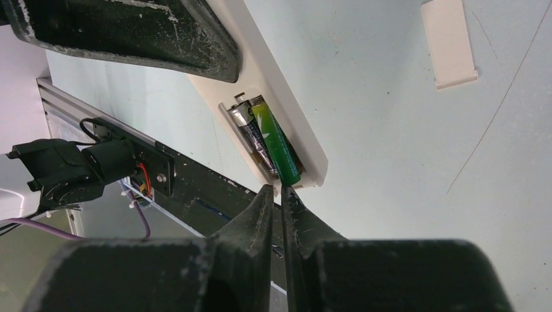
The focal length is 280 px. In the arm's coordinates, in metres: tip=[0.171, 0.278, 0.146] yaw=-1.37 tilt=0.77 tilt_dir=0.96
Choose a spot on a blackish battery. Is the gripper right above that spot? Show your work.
Blackish battery: pixel (240, 110)
Where the gripper would land: (359, 134)
Error right in the picture ≈ -0.014 m
Error up in the picture ≈ 0.043 m
Picture right, in the arm's axes = (cos(yaw), sin(yaw)) = (cos(-1.37), sin(-1.37)) = (0.199, -0.980)
Picture up, in the arm's axes = (-sin(yaw), cos(yaw)) = (0.980, 0.199)
Move = error right × picture right + error up × picture up = -0.014 × (0.199, -0.980) + 0.043 × (0.980, 0.199) = (0.039, 0.022) m
New position = tip + move = (0.171, 0.278) + (0.039, 0.022) = (0.210, 0.300) m
Distance to move = √(0.039² + 0.022²) = 0.045 m
Lined up (within 0.02 m)? 0.045 ≥ 0.02, so no
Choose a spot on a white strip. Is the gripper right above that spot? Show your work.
White strip: pixel (443, 16)
Where the gripper would land: (359, 134)
Error right in the picture ≈ 0.051 m
Error up in the picture ≈ 0.093 m
Picture right, in the arm's axes = (cos(yaw), sin(yaw)) = (cos(-1.37), sin(-1.37)) = (0.199, -0.980)
Picture up, in the arm's axes = (-sin(yaw), cos(yaw)) = (0.980, 0.199)
Move = error right × picture right + error up × picture up = 0.051 × (0.199, -0.980) + 0.093 × (0.980, 0.199) = (0.101, -0.031) m
New position = tip + move = (0.171, 0.278) + (0.101, -0.031) = (0.272, 0.247) m
Distance to move = √(0.101² + (-0.031)²) = 0.106 m
Lined up (within 0.02 m)? 0.106 ≥ 0.02, so no
